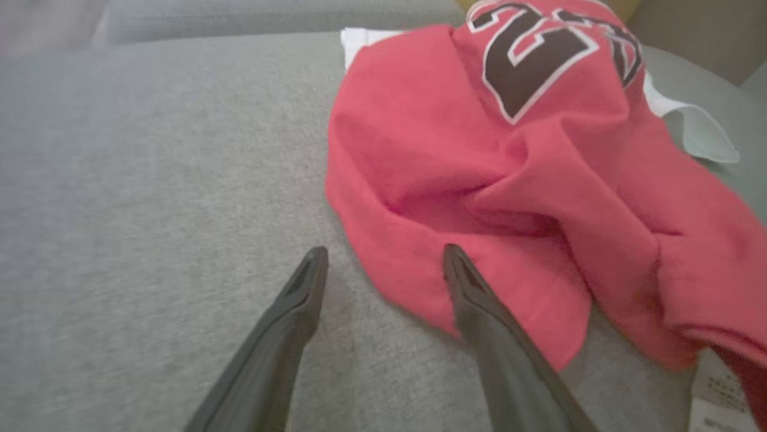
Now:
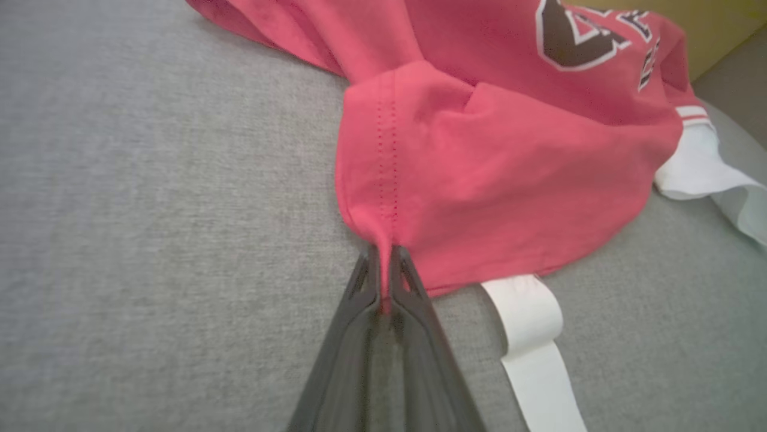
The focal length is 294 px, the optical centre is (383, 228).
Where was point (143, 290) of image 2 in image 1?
[61, 379]
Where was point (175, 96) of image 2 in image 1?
[80, 183]
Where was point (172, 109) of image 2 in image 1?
[77, 196]
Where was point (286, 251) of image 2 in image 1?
[201, 303]
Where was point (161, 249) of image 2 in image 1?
[74, 335]
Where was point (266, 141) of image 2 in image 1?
[173, 201]
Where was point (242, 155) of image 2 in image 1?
[149, 221]
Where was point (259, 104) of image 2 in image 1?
[164, 168]
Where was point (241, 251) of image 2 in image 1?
[155, 315]
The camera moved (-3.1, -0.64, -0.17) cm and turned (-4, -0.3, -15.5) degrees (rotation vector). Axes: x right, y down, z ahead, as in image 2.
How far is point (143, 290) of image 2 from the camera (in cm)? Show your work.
Same point in image 1: (61, 379)
Lens distortion: too large to triangulate
Depth by eye ≈ 8.3 cm
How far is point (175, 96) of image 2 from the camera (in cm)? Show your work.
Same point in image 1: (80, 183)
Lens distortion: too large to triangulate
Depth by eye ≈ 11.8 cm
